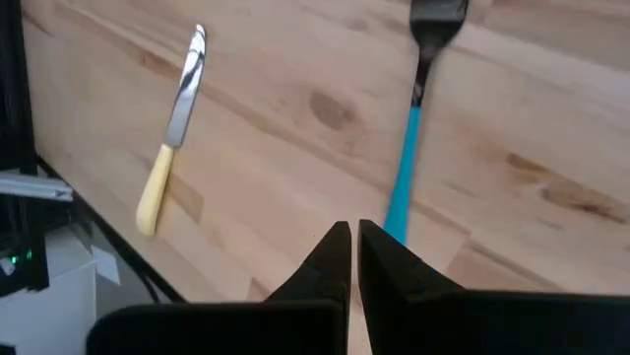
(1) Work out which of point (35, 23) and the blue-handled fork at (413, 128) is closer to the camera.
Solution: the blue-handled fork at (413, 128)
(2) What's the camera's distance to point (364, 258)? Roughly is fine. Write numbers in words.
Solution: eight centimetres
(3) I'm checking: point (556, 67) further than 26 centimetres from the camera? Reply YES or NO.
Solution: NO
(4) Find the real distance, not the image one, between the blue-handled fork at (413, 128) and point (35, 23). Roughly is fine. Write numbers in words.
Solution: forty-six centimetres
(5) Of the two, point (264, 308) and point (340, 251), which is closest to the camera?
Solution: point (264, 308)
